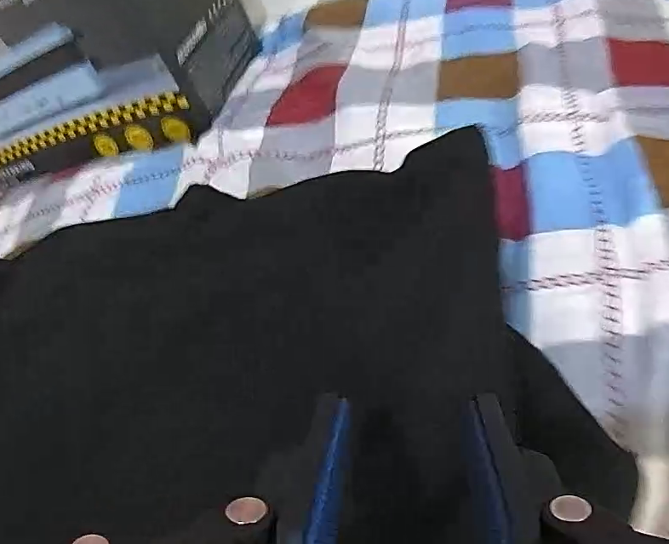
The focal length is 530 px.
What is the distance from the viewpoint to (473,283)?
181 millimetres

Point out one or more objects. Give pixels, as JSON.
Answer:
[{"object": "garment", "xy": [168, 321]}]

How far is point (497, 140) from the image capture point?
13.97 inches

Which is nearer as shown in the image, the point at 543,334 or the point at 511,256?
the point at 543,334

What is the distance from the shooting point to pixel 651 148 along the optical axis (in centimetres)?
30.3

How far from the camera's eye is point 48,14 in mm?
404

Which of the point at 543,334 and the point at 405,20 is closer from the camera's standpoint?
the point at 543,334

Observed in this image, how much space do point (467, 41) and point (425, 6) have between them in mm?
90

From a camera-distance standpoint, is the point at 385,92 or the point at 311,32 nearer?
the point at 385,92

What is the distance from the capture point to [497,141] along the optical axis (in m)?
0.353

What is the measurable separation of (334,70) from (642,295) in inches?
13.67

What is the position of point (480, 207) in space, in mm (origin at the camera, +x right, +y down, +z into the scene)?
(58, -26, 202)

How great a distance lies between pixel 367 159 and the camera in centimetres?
38.8

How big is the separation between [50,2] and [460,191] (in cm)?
43.0

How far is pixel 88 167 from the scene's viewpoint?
541 mm

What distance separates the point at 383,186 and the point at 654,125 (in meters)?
0.235

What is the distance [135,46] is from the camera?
1.408 ft

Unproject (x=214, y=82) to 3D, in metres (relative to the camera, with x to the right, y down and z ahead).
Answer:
(-0.127, -0.193, 0.506)
